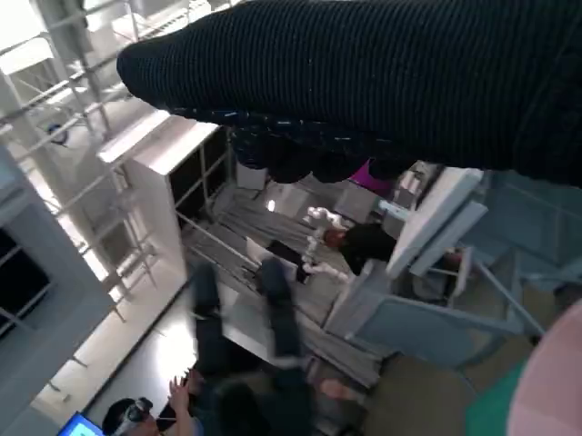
(1) Say which is more distant from the camera: the spot at (321, 402) or the spot at (530, 388).
Solution: As for the spot at (321, 402) and the spot at (530, 388), the farther away is the spot at (321, 402).
(2) Estimate how far from the lens the spot at (322, 422) is. Answer in metres.
Solution: In this image, the depth of the spot at (322, 422) is roughly 3.52 metres.
(3) I'm trying to figure out if the spot at (385, 186) or the spot at (343, 221) is closer to the camera. Which?
Solution: When the spot at (385, 186) and the spot at (343, 221) are compared by distance to the camera, the closer is the spot at (385, 186).
(4) Quick check: how far is the spot at (555, 383) from the spot at (530, 388)? Answer in metres.
Solution: The actual distance between the spot at (555, 383) and the spot at (530, 388) is close to 0.02 metres.
(5) Straight-line distance, the spot at (321, 402) to the spot at (385, 186)? Answer in metres.
Solution: The straight-line distance between the spot at (321, 402) and the spot at (385, 186) is 2.64 metres.
(6) Camera-to-spot at (555, 383) range? Answer in metres.
Solution: The estimated depth of the spot at (555, 383) from the camera is 0.29 metres.
